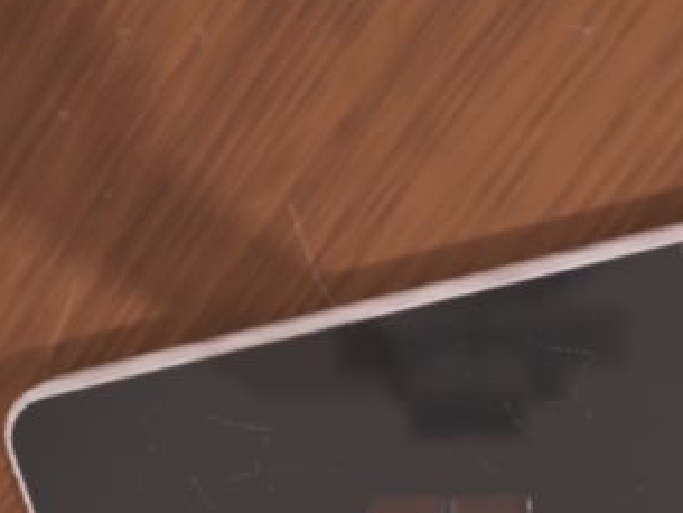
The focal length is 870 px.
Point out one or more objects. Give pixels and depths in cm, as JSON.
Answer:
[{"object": "phone", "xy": [527, 377], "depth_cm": 15.0}]

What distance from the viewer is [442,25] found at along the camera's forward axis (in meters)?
0.151

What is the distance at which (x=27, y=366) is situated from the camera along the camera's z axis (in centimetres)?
17.6

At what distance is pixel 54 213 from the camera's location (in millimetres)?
170

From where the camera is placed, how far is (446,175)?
0.509 feet

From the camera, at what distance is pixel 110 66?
16.4 centimetres
